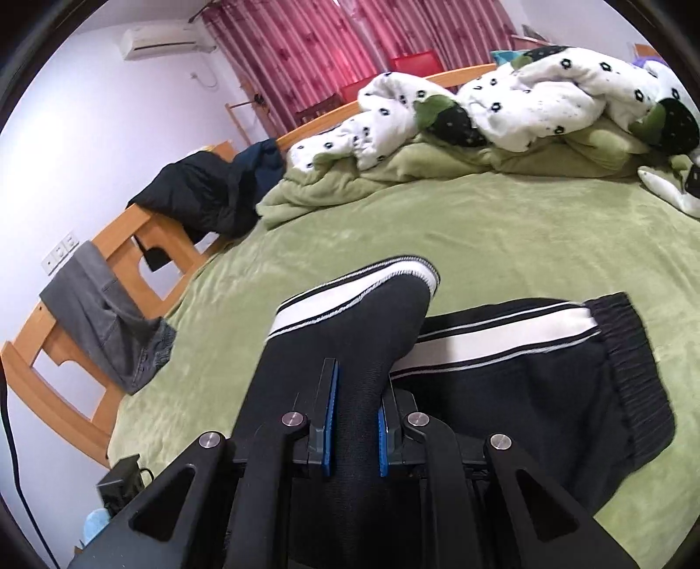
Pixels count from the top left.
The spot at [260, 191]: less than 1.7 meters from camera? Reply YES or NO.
YES.
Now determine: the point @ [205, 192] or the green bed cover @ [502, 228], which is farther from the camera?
Between the green bed cover @ [502, 228] and the point @ [205, 192], the one that lies farther from the camera is the point @ [205, 192].
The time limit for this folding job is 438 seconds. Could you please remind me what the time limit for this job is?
438 seconds
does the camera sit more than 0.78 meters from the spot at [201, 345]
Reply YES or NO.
NO.
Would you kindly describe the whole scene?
The view shows a bed with a green cover and a wooden frame, with a rumpled white patterned blanket along the far side. Dark and grey clothes hang over the wooden rail on the left, and a black garment with white stripes lies in front by the gripper. Pink curtains and a wall-mounted air conditioner are in the background.
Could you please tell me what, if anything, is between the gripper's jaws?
Part of a black garment with white stripes is between the jaws.
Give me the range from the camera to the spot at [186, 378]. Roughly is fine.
Measured from the camera, the spot at [186, 378] is 0.46 meters away.
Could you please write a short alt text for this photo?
A two-jawed gripper works with a black garment with white stripes on a bed in a bedroom.
